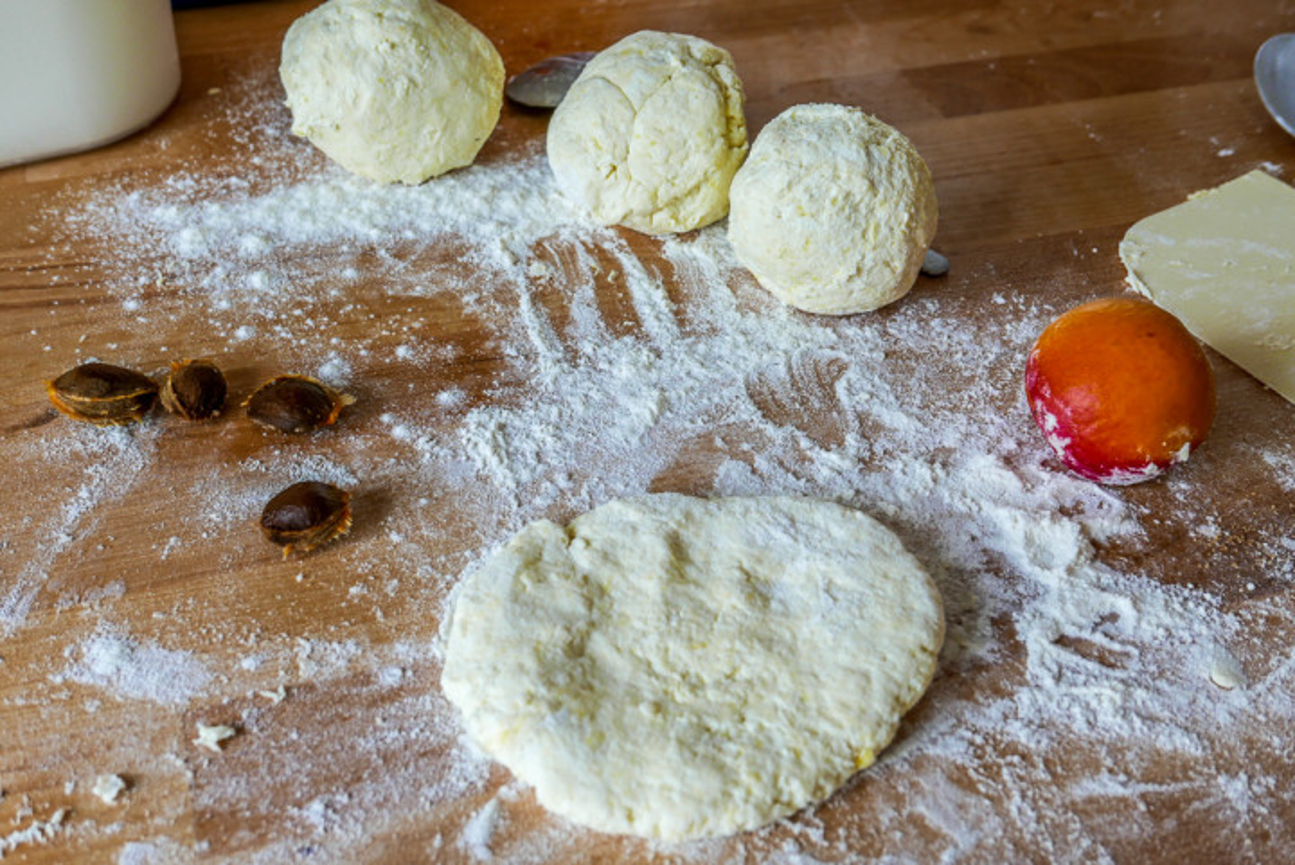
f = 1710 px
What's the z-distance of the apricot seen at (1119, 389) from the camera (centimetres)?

Maybe 41.6 cm.

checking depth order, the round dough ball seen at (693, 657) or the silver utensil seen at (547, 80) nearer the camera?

The closer one is the round dough ball.

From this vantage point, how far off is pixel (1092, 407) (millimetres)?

The depth is 420 mm.

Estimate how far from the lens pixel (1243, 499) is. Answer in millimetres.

Pixel (1243, 499) sits about 437 mm away.

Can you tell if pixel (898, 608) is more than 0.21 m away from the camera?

yes

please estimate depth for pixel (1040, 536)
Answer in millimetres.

Looks like 423 mm.

